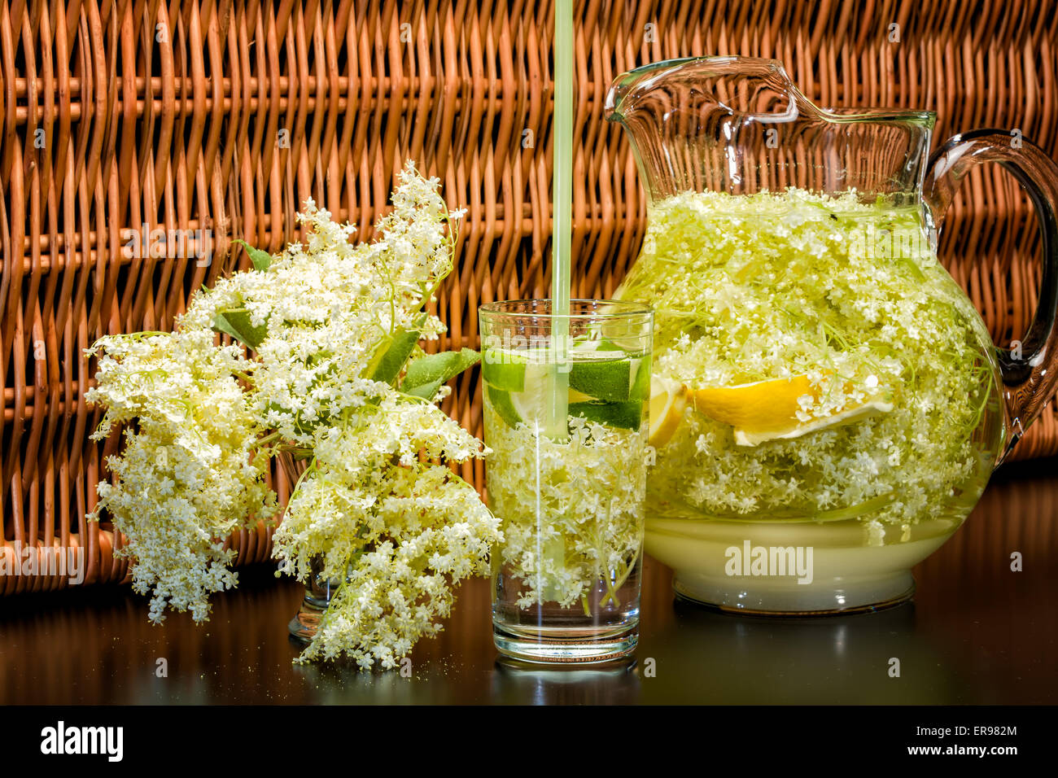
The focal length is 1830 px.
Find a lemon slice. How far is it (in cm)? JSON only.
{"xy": [776, 408], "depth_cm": 73.0}
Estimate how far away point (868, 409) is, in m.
0.735
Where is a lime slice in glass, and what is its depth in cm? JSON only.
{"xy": [610, 413], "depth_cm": 71.7}
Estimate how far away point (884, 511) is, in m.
0.754
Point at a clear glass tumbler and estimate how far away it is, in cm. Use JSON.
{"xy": [565, 474], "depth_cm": 71.4}
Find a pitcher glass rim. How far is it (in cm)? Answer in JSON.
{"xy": [776, 70], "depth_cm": 78.8}
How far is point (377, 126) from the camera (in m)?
0.860
